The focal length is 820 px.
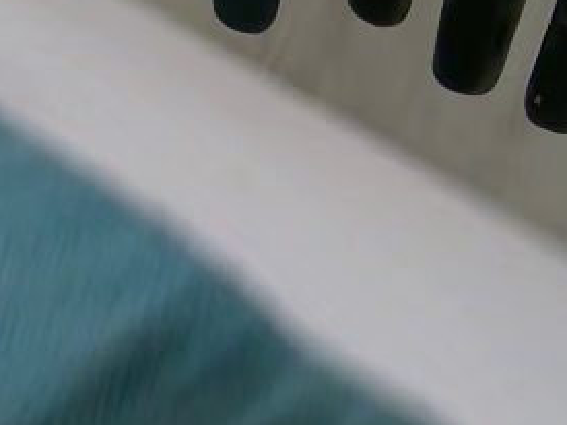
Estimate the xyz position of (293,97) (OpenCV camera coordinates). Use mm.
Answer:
(7, -94, 703)

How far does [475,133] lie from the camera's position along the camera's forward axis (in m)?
0.667

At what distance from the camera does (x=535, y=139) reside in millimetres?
651

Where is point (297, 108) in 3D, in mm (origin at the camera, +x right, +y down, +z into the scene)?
(11, -84, 689)

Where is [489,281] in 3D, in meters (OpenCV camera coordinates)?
(0.133, 0.046, 0.538)

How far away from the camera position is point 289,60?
71.7 cm

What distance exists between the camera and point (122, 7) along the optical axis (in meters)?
0.718

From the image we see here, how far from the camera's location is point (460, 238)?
585mm

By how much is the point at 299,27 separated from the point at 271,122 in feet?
0.394

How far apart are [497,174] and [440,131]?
0.057 metres

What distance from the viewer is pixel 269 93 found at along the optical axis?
0.688m

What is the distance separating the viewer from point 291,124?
64.4 cm

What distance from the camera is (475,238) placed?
0.597 m

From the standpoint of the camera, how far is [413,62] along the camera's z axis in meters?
0.677
